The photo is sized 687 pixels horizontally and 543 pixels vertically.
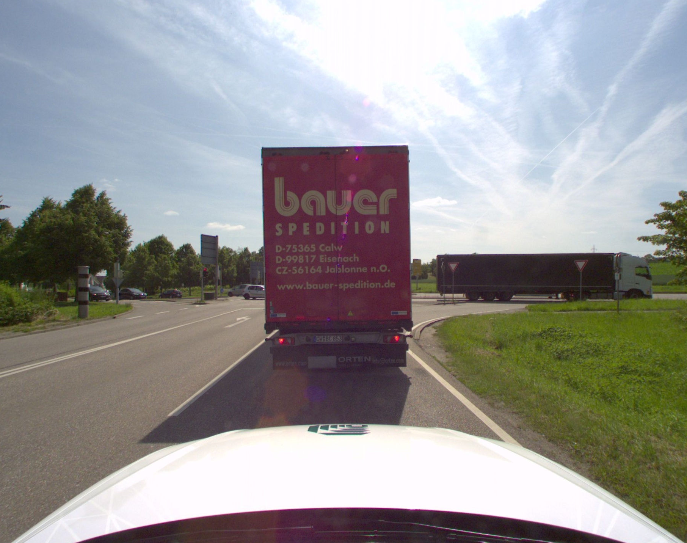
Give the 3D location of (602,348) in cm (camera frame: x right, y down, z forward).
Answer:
(606, 180, 878)

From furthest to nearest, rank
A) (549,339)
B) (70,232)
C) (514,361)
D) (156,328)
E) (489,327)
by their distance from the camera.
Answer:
(70,232) > (489,327) > (156,328) > (549,339) > (514,361)

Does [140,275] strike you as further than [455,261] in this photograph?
Yes

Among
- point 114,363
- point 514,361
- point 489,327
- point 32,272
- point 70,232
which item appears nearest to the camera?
point 114,363

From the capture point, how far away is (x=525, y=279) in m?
31.3

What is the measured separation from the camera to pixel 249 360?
7.47 metres

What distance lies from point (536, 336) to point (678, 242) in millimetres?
5645

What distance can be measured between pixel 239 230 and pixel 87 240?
91.5 ft

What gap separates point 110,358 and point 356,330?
17.8 feet

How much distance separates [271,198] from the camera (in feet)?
21.1

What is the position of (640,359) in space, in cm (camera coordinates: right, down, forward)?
(611, 180, 772)

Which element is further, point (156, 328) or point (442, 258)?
point (442, 258)

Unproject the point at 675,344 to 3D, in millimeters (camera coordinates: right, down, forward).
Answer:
(8068, 1761, 9166)

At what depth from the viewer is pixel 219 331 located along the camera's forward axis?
39.5ft

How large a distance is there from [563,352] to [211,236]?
3295cm

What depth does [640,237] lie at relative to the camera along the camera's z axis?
12738mm

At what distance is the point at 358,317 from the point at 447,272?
27525 mm

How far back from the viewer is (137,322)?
16.1 meters

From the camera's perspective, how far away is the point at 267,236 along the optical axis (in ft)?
21.0

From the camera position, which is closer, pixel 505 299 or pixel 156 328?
pixel 156 328

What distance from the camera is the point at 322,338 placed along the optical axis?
259 inches

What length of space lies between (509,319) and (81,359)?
50.0 ft

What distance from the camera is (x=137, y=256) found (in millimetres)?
75784
